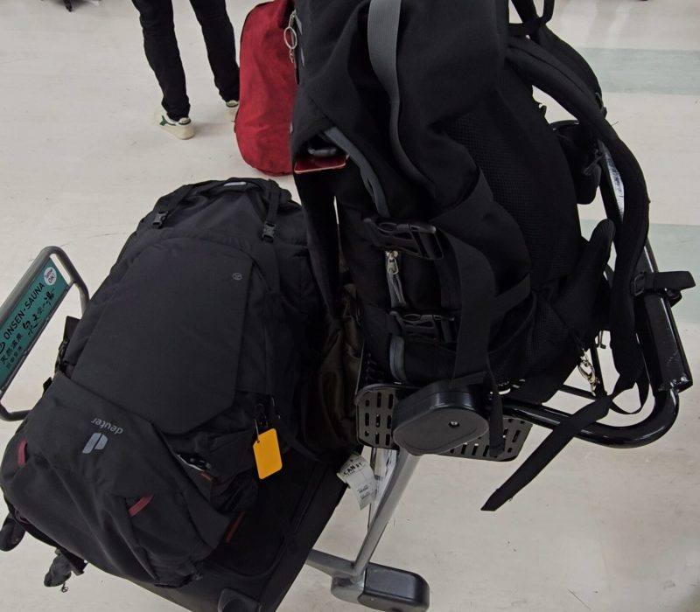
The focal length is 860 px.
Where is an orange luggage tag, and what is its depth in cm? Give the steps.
Pixel: (267, 453)
Opposite edges: (266, 431), (268, 476)
Apparent size = sqrt((268 - 266)^2 + (476 - 431)^2) = 45 px
True size: about 6.0 cm
Depth = focal length * true size / apparent size = 860 * 6.0 / 45 = 114.7 cm
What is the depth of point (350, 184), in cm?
79.7
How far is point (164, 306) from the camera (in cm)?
110.8
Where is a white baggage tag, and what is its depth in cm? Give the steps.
Pixel: (360, 479)
Opposite edges: (350, 455), (369, 504)
Apparent size = sqrt((369 - 350)^2 + (504 - 455)^2) = 53 px
True size: about 7.5 cm
Depth = focal length * true size / apparent size = 860 * 7.5 / 53 = 121.7 cm
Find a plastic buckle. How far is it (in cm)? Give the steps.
Pixel: (405, 238)
Opposite edges: (365, 224), (441, 246)
Apparent size = sqrt((441 - 365)^2 + (246 - 224)^2) = 79 px
True size: about 7.3 cm
Depth = focal length * true size / apparent size = 860 * 7.3 / 79 = 79.5 cm
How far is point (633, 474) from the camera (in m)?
1.585
